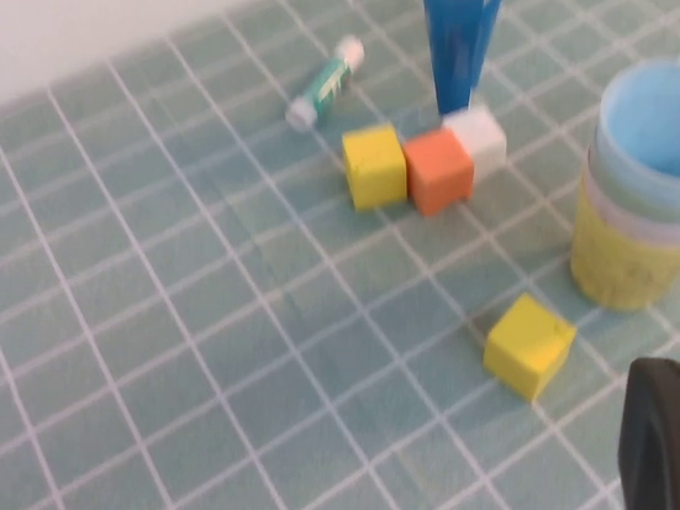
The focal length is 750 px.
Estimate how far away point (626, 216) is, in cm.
37.3
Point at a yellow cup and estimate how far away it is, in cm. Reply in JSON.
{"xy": [621, 272], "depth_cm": 40.5}
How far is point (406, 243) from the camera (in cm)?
48.6
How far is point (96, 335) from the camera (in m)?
0.451
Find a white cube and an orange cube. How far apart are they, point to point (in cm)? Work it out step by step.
White cube: at (475, 127), depth ≈ 50.1 cm
Orange cube: at (439, 169), depth ≈ 47.2 cm
Gap across the image ≈ 3.9 cm
Depth gap = 50.1 − 47.2 = 2.9 cm
Distance = √(gap across the image² + depth gap²) = √(3.9² + 2.9²) = 4.9 cm
